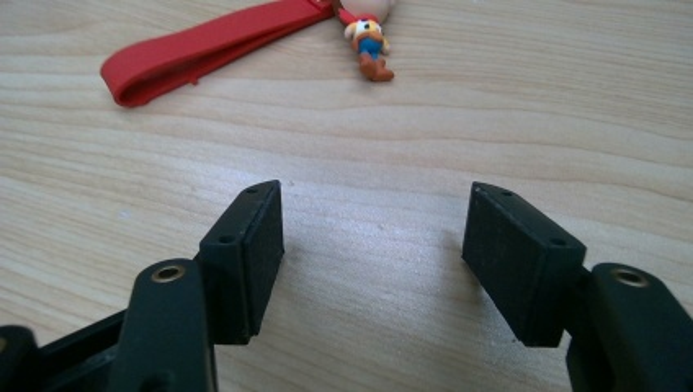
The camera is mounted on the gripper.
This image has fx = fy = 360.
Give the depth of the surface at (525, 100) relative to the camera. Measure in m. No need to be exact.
0.14

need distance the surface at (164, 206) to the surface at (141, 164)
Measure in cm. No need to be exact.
2

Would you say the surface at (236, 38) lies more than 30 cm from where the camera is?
no

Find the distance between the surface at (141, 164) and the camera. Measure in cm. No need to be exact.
13

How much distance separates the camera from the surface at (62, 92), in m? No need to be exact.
0.14

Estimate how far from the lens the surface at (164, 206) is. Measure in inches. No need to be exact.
5

